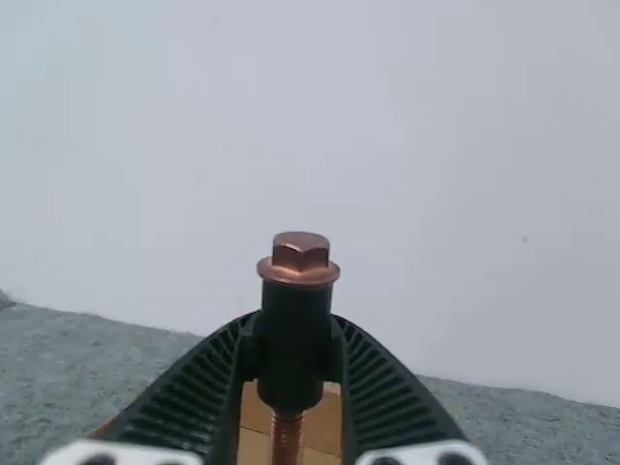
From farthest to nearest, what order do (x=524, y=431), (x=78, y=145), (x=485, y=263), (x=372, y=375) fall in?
(x=78, y=145)
(x=485, y=263)
(x=524, y=431)
(x=372, y=375)

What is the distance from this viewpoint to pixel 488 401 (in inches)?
14.17

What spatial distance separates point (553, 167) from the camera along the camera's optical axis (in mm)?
350

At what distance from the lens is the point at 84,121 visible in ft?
1.32

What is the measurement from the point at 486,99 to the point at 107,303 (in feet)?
1.29

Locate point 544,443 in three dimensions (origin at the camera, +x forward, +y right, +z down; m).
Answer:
(0.308, 0.159, 0.148)

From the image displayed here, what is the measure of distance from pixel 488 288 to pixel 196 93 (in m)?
0.30

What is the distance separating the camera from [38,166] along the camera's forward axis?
418mm

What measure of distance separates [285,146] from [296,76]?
59mm

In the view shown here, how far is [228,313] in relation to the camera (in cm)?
41.1

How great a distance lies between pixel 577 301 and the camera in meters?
0.36

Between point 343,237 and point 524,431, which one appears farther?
point 343,237

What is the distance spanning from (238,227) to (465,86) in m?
0.23

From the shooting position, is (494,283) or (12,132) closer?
(494,283)

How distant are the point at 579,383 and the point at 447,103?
0.26m

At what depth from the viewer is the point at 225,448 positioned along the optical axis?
8.4 cm

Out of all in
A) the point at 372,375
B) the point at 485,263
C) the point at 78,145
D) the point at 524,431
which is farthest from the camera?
the point at 78,145

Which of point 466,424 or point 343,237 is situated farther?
point 343,237

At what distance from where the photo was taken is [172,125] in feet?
1.28

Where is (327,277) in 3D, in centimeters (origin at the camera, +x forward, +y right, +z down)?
(10.5, 0.2, 1.1)

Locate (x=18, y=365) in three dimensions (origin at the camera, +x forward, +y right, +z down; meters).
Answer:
(0.344, -0.237, 0.104)

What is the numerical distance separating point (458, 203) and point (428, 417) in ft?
1.00

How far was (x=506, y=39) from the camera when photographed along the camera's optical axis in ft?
1.12
